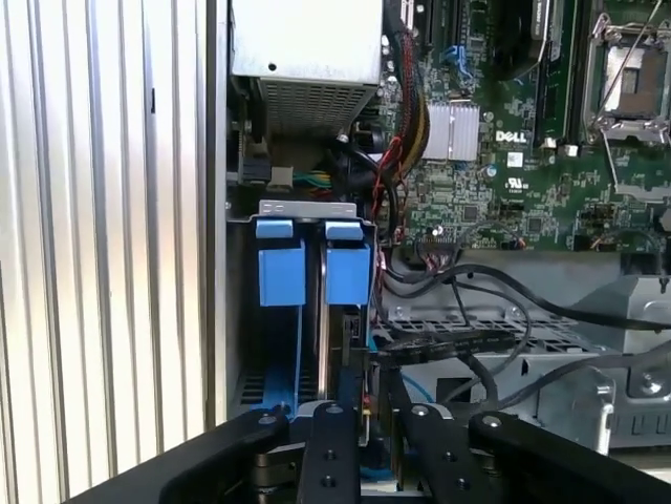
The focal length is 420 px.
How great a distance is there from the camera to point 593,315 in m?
0.300

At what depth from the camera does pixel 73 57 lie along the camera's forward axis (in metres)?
0.306

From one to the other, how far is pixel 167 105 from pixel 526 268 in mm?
330

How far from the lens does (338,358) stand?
0.203 meters

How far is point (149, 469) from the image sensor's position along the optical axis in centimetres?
8.4

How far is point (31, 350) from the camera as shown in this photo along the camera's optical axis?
0.325 metres

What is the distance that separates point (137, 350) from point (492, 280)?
305mm

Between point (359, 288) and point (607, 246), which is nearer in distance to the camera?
point (359, 288)

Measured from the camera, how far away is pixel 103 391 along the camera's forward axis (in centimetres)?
33.5

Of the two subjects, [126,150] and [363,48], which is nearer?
[363,48]

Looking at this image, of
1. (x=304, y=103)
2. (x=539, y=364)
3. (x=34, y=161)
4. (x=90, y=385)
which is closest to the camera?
(x=304, y=103)

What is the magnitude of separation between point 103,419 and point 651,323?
0.416 meters

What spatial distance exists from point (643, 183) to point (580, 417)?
23.7cm

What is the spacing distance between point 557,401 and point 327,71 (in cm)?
23.8

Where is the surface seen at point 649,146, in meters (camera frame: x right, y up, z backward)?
(0.272, 0.096, -0.354)

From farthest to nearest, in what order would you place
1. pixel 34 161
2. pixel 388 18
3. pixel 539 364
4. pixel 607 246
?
1. pixel 607 246
2. pixel 34 161
3. pixel 539 364
4. pixel 388 18

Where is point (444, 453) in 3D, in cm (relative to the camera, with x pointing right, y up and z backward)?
(2.4, -4.2, -9.0)

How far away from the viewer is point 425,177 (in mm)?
331

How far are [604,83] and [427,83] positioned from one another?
0.153 meters

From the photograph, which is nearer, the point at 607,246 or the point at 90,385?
the point at 90,385

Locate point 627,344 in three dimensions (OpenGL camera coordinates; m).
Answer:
(0.198, -0.059, -0.278)

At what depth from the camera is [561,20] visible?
0.312 m

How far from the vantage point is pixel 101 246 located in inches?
12.75
